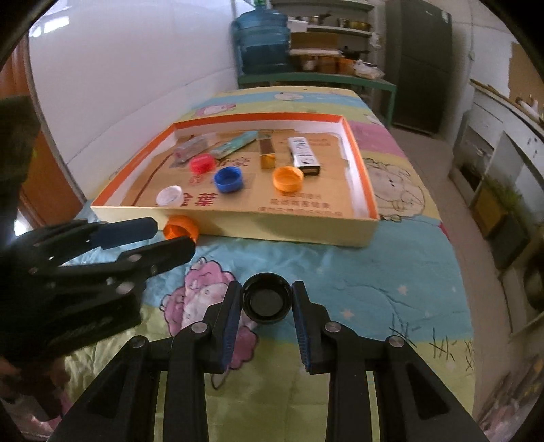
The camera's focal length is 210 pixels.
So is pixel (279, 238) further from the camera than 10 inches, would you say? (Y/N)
N
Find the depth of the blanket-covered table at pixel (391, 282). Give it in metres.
0.136
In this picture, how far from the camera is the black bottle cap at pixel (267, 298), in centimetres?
11.6
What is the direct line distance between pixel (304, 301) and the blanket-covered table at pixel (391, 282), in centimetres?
8.6
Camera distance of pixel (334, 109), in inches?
15.5
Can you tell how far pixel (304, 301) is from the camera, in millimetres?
96
